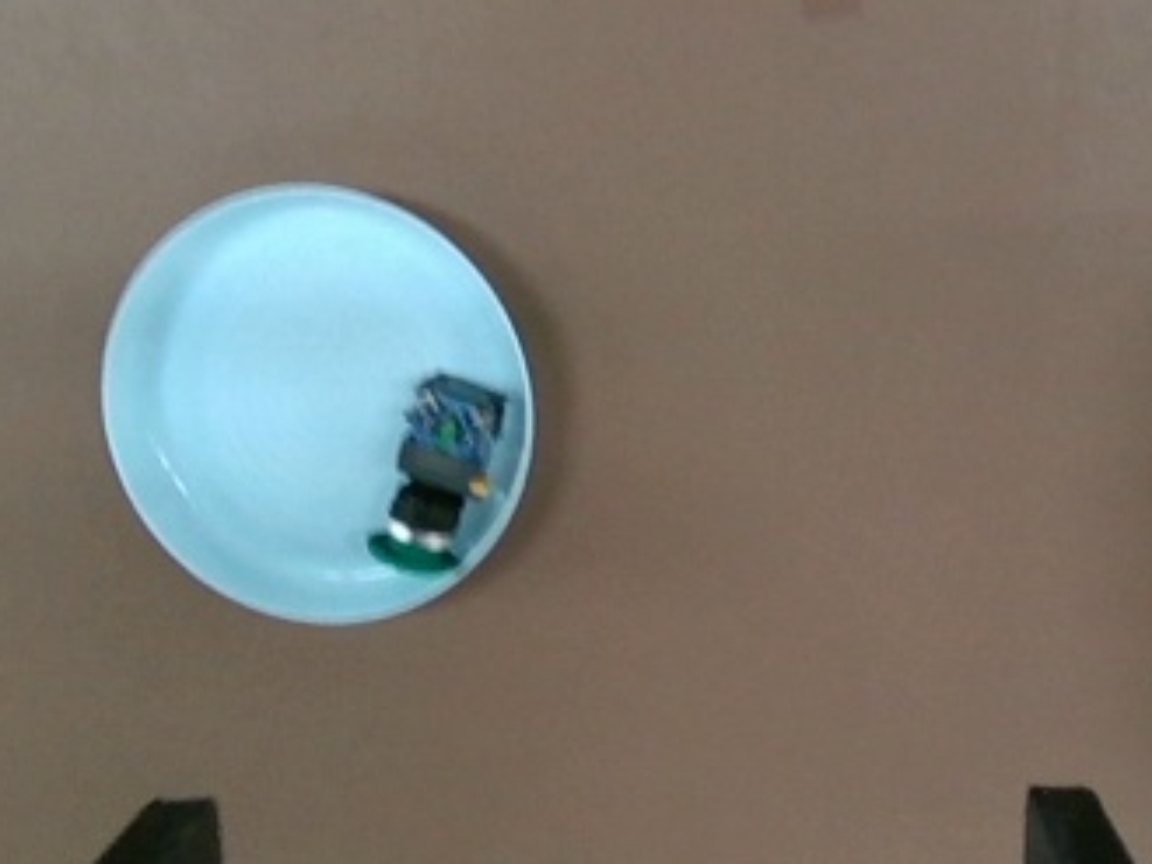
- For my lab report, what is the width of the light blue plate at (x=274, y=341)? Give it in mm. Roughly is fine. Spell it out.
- one hundred eighty-two millimetres
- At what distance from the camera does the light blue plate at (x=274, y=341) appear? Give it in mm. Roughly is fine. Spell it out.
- five hundred seventy-six millimetres
